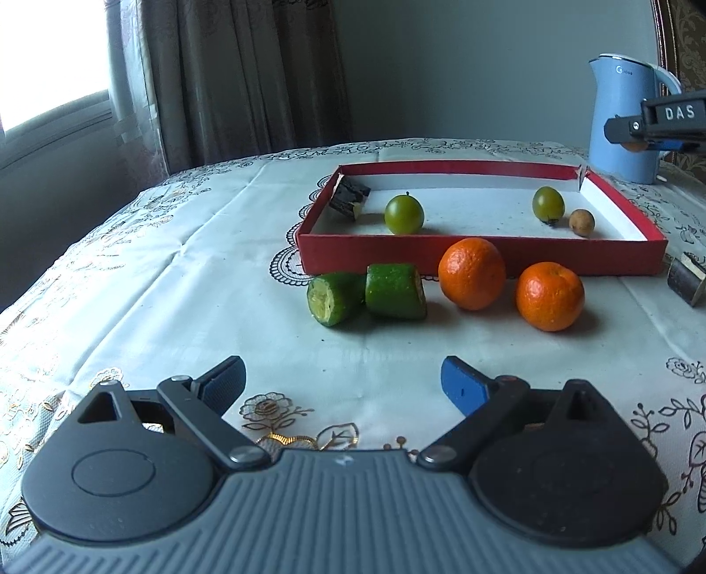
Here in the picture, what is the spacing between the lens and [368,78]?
1147 millimetres

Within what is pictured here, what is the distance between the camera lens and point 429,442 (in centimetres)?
12.6

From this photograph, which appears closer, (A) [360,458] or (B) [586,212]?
(A) [360,458]

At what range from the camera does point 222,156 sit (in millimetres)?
814

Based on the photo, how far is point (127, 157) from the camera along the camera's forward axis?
688 millimetres

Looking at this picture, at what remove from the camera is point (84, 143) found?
0.611 m

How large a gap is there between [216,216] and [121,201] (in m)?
0.593

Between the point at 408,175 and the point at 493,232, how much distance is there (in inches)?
5.47

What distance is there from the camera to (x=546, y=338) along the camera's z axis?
6.49 inches

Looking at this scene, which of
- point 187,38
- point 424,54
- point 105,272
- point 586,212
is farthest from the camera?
point 424,54

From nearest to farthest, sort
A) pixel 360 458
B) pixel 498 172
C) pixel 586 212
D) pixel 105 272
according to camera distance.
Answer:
pixel 360 458
pixel 586 212
pixel 105 272
pixel 498 172

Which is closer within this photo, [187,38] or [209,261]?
[209,261]

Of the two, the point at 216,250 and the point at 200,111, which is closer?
the point at 216,250

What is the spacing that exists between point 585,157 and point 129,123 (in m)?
1.056

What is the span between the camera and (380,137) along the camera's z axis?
1.273 metres

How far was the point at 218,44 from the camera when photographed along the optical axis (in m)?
0.683

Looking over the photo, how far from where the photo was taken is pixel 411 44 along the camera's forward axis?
0.993 metres

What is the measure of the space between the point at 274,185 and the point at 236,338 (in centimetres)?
31.0

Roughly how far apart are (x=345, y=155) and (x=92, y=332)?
48.0 cm

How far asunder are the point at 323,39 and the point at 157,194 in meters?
1.005

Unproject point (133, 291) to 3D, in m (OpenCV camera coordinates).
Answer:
(-0.194, 0.010, 0.261)

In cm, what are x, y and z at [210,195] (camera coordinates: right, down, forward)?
(-20.6, -13.1, 47.0)

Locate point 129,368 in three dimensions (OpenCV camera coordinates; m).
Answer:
(-0.142, 0.059, 0.179)
